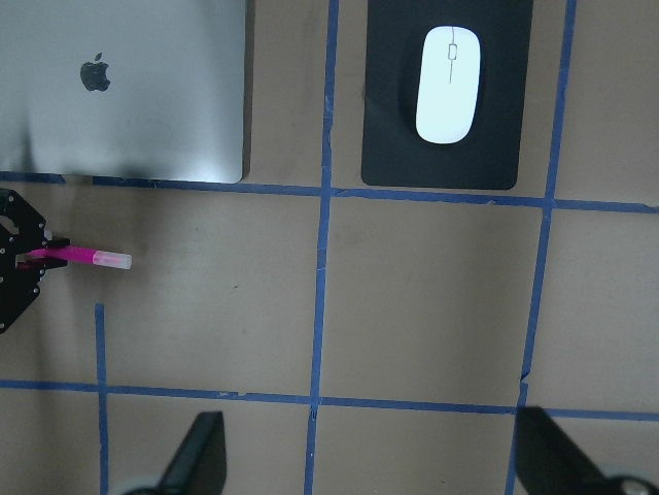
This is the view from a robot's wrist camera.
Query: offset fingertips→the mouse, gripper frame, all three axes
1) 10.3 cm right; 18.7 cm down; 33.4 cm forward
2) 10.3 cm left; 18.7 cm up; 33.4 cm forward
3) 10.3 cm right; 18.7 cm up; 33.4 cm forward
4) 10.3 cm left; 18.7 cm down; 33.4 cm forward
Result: 3)
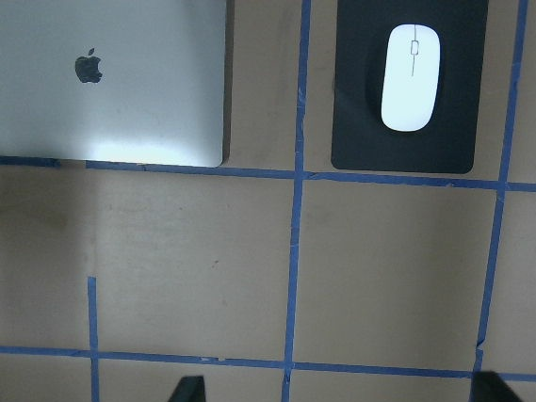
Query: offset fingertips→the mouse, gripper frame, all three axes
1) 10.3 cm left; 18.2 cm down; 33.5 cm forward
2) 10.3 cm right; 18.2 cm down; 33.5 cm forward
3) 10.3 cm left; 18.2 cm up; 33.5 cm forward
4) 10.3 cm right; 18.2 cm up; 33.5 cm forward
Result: 4)
